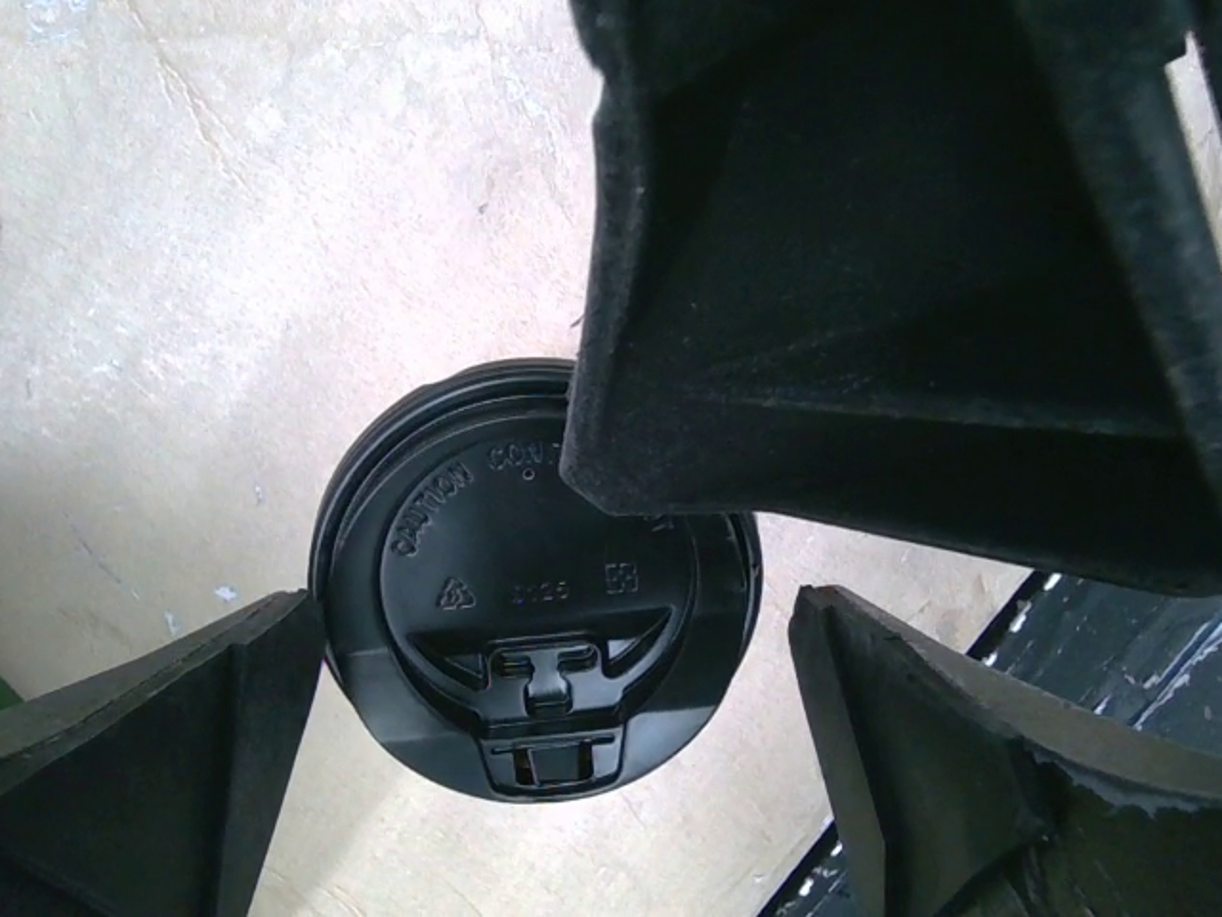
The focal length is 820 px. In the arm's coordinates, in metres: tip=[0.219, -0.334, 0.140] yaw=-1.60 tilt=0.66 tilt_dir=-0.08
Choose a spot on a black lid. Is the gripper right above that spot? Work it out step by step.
Black lid: at (541, 619)
Where the gripper would land: (559, 595)
Error right in the image ≈ -0.004 m
Error up in the image ≈ -0.005 m
Image right, in the arm's axes = (cos(yaw), sin(yaw)) = (cos(-1.60), sin(-1.60)) = (-0.029, -1.000)
Image up, in the arm's axes = (-sin(yaw), cos(yaw)) = (1.000, -0.029)
Move = error right × image right + error up × image up = -0.004 × (-0.029, -1.000) + (-0.005) × (1.000, -0.029) = (-0.005, 0.004) m
Goal = tip + move = (0.219, -0.334) + (-0.005, 0.004) = (0.214, -0.330) m
Length of the move = √((-0.005)² + 0.004²) = 0.006 m
Lined up (within 0.02 m)? 0.006 < 0.02, so yes
